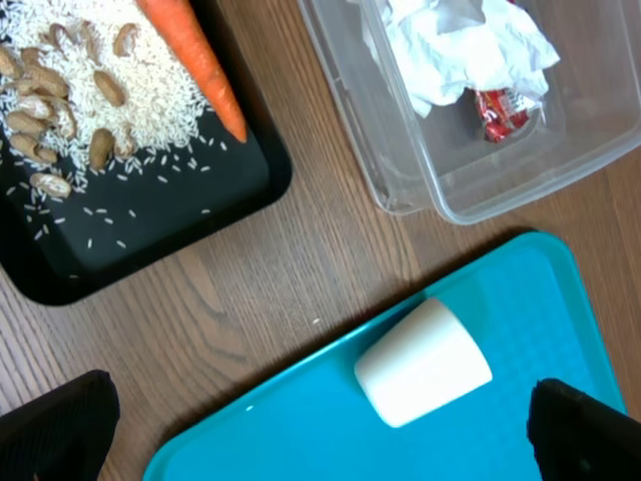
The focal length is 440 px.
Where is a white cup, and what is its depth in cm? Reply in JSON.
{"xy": [422, 368], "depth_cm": 32.1}
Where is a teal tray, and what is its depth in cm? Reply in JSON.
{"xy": [301, 432], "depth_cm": 36.0}
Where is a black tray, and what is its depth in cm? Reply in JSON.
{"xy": [58, 269], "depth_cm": 29.9}
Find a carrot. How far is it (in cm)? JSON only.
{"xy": [191, 51], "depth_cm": 28.0}
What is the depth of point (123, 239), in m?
0.31
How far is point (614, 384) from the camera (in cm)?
42.7
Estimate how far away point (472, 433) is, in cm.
40.4
